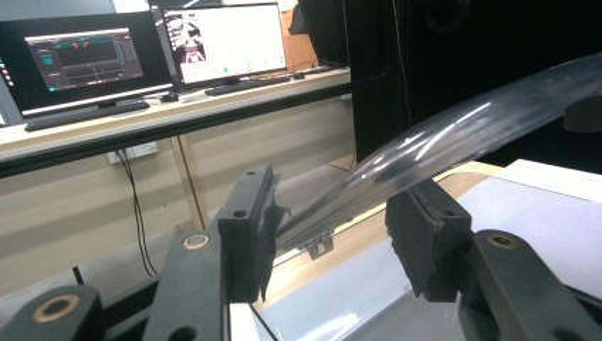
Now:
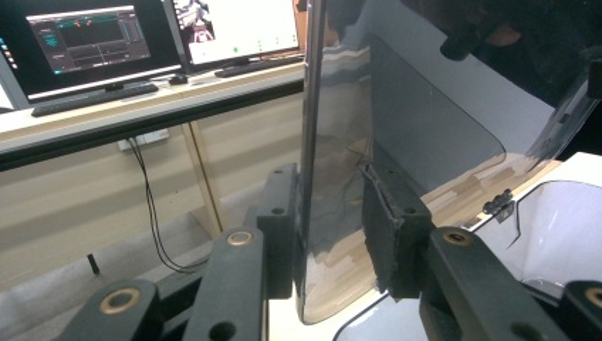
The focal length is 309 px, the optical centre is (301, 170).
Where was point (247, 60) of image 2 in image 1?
[237, 79]
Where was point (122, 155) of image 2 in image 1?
[112, 168]
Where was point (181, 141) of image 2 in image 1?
[170, 155]
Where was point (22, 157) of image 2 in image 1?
[13, 166]
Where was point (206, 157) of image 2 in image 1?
[194, 171]
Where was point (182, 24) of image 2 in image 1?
[174, 46]
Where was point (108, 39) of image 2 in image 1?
[103, 59]
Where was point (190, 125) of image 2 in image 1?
[179, 140]
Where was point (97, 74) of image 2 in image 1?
[90, 92]
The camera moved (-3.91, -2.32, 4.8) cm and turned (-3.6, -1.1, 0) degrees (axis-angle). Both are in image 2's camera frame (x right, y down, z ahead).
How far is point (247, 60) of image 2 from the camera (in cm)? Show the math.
In image 1: (237, 79)
Lens distortion: small
Corrected for the turn = (237, 79) rotated by (3.6, 1.1, 0) degrees = (242, 58)
Disparity in x = 242 - 247 = -5 px, too small to triangulate
Estimated depth ≈ 156.9 cm
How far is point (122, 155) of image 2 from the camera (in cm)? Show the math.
In image 1: (112, 168)
Lens distortion: small
Corrected for the turn = (112, 168) rotated by (3.6, 1.1, 0) degrees = (120, 149)
Disparity in y = 149 - 155 = -6 px, too small to triangulate
Estimated depth ≈ 109.2 cm
